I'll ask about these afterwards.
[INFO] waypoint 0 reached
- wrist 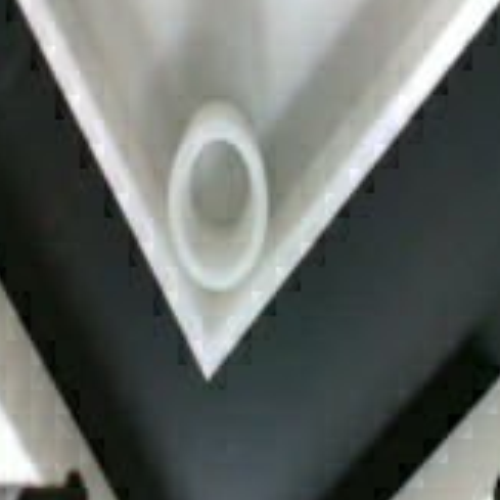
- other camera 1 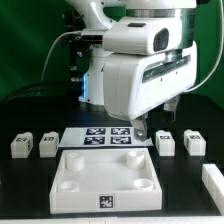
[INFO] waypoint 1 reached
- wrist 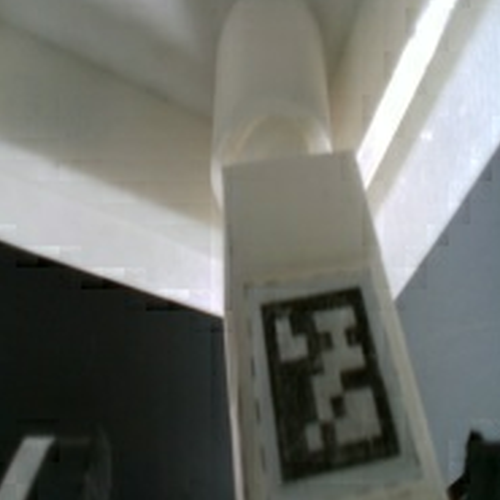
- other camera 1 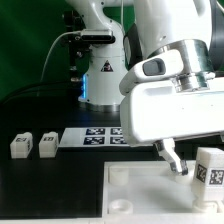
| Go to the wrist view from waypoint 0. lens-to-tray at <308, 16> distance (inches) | 6.7 |
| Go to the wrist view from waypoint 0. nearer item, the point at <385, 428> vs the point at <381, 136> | point at <381, 136> |
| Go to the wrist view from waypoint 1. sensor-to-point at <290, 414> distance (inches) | 2.8 |
